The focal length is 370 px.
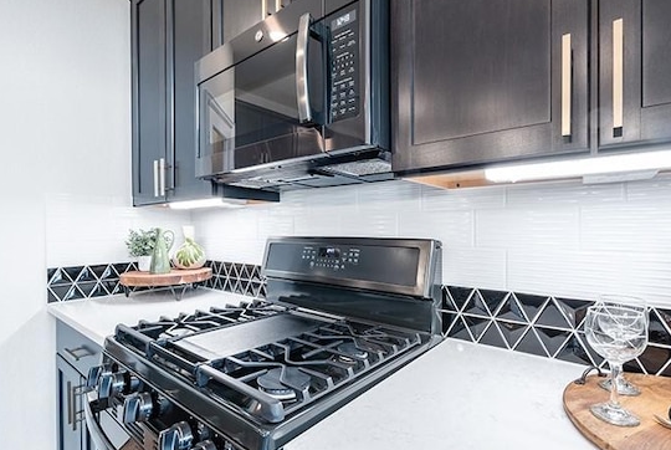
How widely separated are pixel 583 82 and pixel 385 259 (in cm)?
72

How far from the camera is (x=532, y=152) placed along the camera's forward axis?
666 millimetres

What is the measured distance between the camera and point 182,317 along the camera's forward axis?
1297 millimetres

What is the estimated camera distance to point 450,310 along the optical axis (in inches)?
43.9

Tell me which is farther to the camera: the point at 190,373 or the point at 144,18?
the point at 144,18

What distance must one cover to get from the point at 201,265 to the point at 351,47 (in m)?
1.47

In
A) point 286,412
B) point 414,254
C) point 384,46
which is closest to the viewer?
point 286,412

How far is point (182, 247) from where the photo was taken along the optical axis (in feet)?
6.50

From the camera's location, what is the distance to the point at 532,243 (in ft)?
3.14

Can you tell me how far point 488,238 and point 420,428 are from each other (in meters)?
0.60

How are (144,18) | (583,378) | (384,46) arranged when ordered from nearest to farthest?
(583,378), (384,46), (144,18)

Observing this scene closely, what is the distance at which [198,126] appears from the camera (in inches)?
53.6

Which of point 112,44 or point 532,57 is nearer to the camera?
point 532,57

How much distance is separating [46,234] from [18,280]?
221 mm

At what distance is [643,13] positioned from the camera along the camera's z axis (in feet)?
1.83

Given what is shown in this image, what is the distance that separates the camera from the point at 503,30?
702 millimetres

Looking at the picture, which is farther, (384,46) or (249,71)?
(249,71)

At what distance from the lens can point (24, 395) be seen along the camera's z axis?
166cm

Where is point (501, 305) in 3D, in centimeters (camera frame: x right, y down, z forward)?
(47, 23, 101)

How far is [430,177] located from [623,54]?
431 mm

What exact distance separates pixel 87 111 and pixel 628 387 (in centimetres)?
232

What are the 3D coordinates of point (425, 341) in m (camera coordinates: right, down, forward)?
(0.26, 0.33, 1.03)

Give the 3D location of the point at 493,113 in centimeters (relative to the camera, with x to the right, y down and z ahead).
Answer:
(31, -22, 71)
